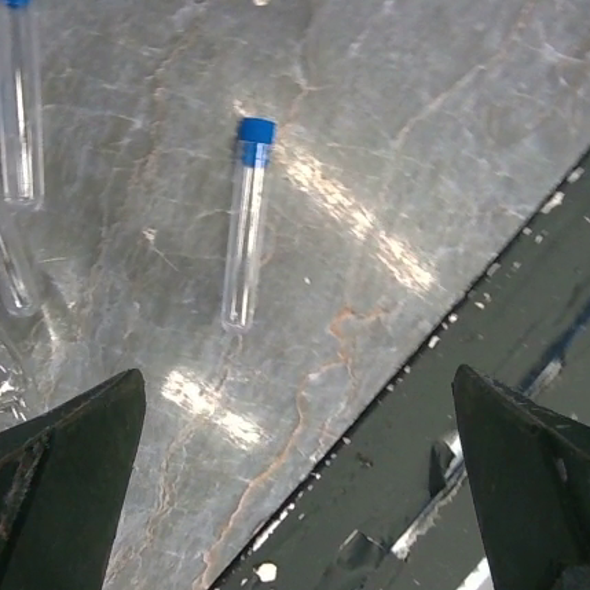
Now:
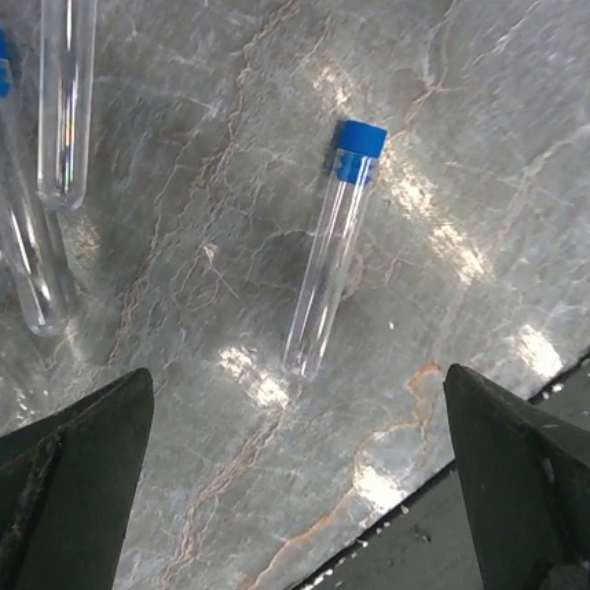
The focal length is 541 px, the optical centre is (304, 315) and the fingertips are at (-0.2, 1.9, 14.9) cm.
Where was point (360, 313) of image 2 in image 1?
[279, 272]
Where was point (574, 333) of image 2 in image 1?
[457, 270]
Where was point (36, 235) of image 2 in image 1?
[7, 236]
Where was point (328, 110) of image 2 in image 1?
[228, 113]
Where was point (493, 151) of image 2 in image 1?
[362, 132]
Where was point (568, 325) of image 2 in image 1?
[451, 264]
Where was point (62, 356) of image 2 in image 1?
[38, 337]
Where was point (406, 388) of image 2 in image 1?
[328, 332]
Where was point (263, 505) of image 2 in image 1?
[225, 451]
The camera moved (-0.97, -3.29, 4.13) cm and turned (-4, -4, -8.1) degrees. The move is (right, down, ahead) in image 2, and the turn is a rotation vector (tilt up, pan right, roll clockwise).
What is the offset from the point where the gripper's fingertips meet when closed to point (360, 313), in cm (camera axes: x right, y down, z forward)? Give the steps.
In image 1: (279, 272)
Lens distortion: small
Corrected for the turn = (279, 272) rotated by (4, 4, 8.1) degrees = (326, 233)
Shift in y = 233 - 313 = -80 px
Pixels from centre = 233 - 315 = -82 px
Depth = (focal length × move down - pixels from centre × move ahead) / shift = (541 × (-3.29) - (-82) × 4.13) / (-80) = (-1779.89 - (-338.66)) / (-80) = -1441.23 / (-80) = 18.0 cm
Right of the camera = (x - centre x) × depth / focal length = (360 - 304) × 18.0 / 541 = 1.9 cm
Down from the camera = (y - centre y) × depth / focal length = (313 - 315) × 18.0 / 541 = -0.1 cm
Offset = (right, down, depth) - fingertips = (1.9, -0.1, 18.0) - (-0.2, 1.9, 14.9) = (2.1, -2.0, 3.1) cm
Between the fingers? no
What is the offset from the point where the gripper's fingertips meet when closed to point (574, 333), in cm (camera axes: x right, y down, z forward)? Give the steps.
In image 1: (457, 270)
Lens distortion: small
Corrected for the turn = (457, 270) rotated by (4, 4, 8.1) degrees = (508, 256)
Shift in y = 256 - 333 = -77 px
Pixels from centre = 256 - 315 = -59 px
Depth = (focal length × move down - pixels from centre × move ahead) / shift = (541 × (-3.29) - (-59) × 4.13) / (-77) = (-1779.89 - (-243.67)) / (-77) = -1536.22 / (-77) = 20.0 cm
Right of the camera = (x - centre x) × depth / focal length = (574 - 304) × 20.0 / 541 = 10.0 cm
Down from the camera = (y - centre y) × depth / focal length = (333 - 315) × 20.0 / 541 = 0.7 cm
Offset = (right, down, depth) - fingertips = (10.0, 0.7, 20.0) - (-0.2, 1.9, 14.9) = (10.2, -1.2, 5.1) cm
Between the fingers? no
